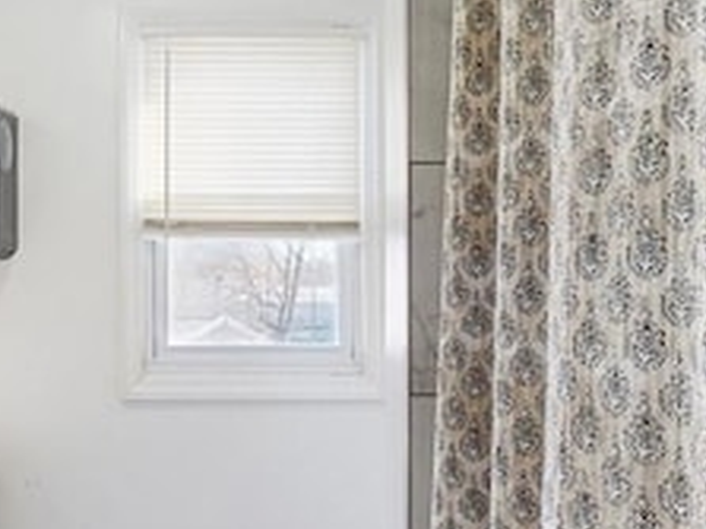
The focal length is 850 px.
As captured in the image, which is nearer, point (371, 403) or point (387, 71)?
point (387, 71)

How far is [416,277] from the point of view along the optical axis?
3.95 feet

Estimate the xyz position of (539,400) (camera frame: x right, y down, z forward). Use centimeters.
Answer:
(19, 15, 95)

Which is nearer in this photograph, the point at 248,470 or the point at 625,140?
the point at 625,140

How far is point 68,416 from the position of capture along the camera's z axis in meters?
2.20

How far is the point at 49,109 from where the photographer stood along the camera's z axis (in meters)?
2.21

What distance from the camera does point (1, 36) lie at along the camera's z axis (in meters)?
2.18

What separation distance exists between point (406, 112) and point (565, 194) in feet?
1.36

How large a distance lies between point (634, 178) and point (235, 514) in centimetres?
177

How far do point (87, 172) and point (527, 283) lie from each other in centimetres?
158

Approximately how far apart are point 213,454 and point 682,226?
5.77 ft

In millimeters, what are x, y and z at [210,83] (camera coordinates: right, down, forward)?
(-401, -493, 2313)

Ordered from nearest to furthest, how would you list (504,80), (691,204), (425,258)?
(691,204) < (504,80) < (425,258)

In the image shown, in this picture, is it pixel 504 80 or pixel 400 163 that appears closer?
pixel 504 80

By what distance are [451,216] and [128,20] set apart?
4.93 feet

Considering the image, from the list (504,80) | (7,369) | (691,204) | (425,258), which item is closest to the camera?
(691,204)

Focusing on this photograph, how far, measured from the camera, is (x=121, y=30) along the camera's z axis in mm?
2246

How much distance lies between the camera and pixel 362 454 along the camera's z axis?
2.34m

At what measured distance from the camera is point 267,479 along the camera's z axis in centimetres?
229

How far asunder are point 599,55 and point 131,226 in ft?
5.39

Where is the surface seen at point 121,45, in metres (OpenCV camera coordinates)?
(-0.63, -0.59, 2.24)

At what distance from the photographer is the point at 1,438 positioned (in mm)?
2163

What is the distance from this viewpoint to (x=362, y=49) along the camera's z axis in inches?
93.8
